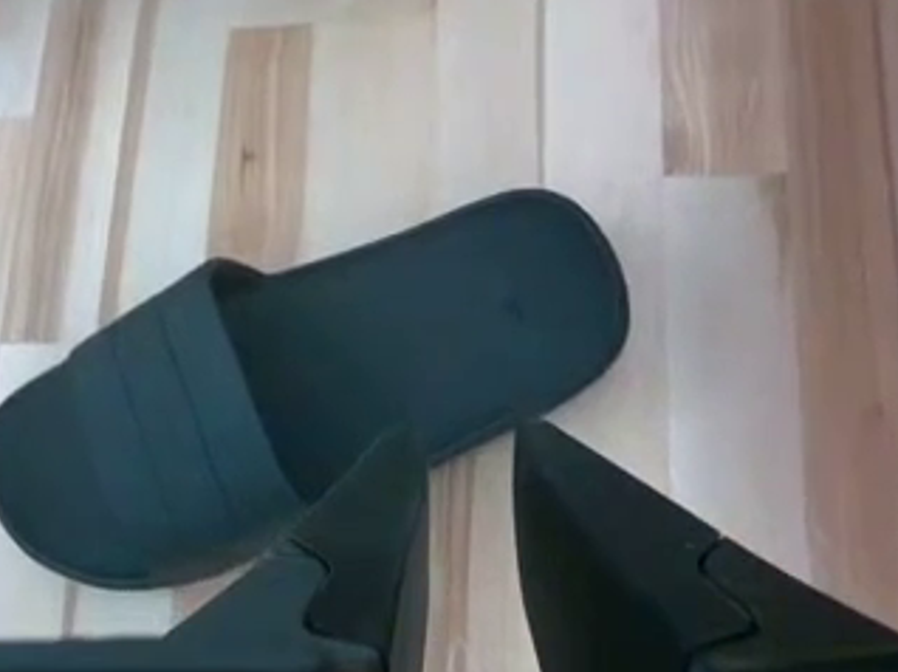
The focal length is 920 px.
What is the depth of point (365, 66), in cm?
37.5
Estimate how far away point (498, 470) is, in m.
0.325
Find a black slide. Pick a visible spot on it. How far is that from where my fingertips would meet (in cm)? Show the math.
Where the fingertips would meet: pixel (474, 454), depth ≈ 10.9 cm
Black slide: pixel (170, 444), depth ≈ 29.2 cm
Ahead = object depth − fingertip depth = 29.2 − 10.9 = 18.3 cm
Right of the fingertips ≈ -7.9 cm
Down from the fingertips ≈ 2.8 cm
Distance = √(ahead² + right² + down²) = √(18.3² + (-7.9)² + 2.8²) = 20.1 cm
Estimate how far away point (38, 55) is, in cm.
40.9
